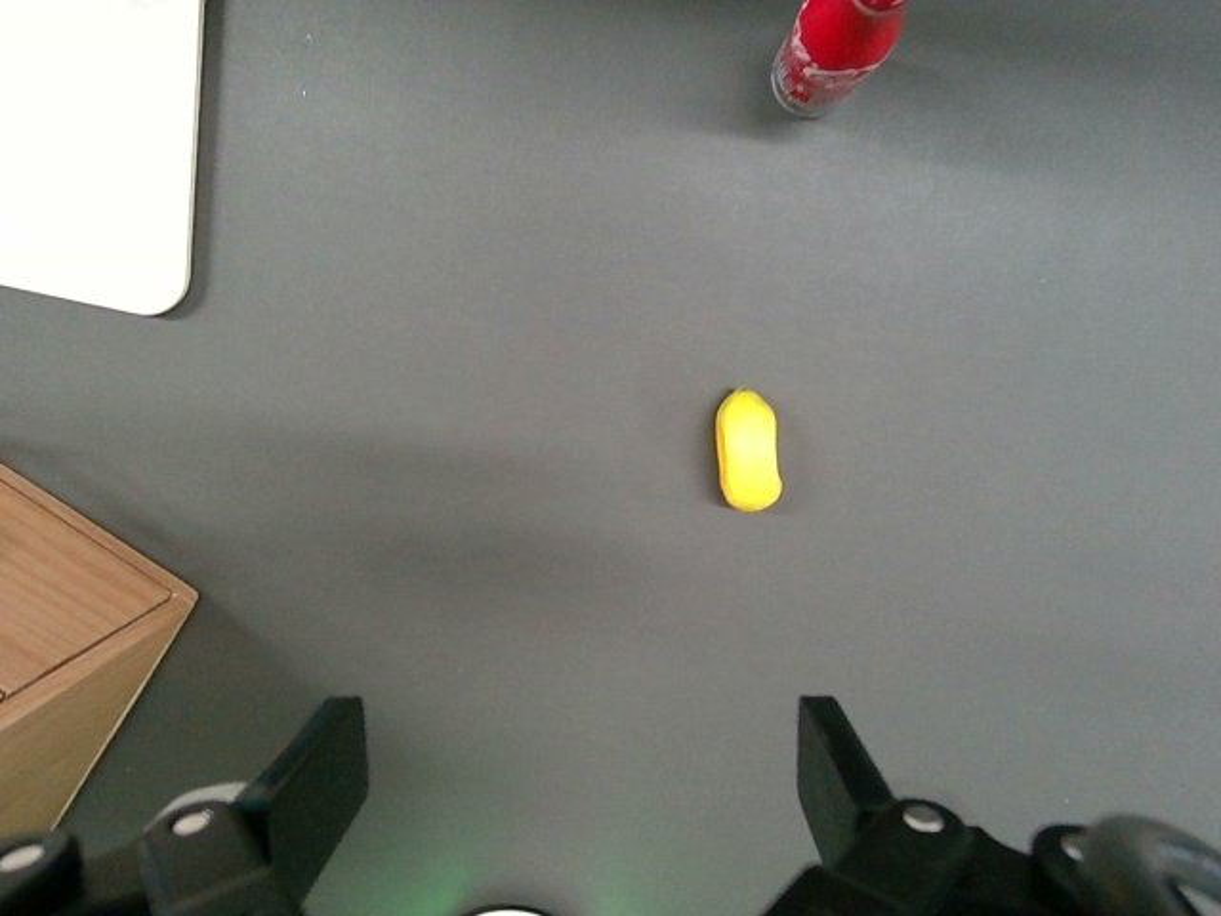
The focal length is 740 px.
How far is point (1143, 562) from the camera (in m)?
0.550
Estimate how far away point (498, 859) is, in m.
0.639
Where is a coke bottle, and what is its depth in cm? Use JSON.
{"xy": [836, 50], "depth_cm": 36.5}
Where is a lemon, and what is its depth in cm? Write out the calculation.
Pixel: (748, 451)
Endpoints: (742, 388), (752, 511)
Size in the image = √((752 - 742)² + (511 - 388)²) = 123 px
Physical size ≈ 8.6 cm
Depth = focal length · physical size / size in the image = 740 · 8.6 / 123 = 51.7 cm
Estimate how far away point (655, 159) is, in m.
0.497
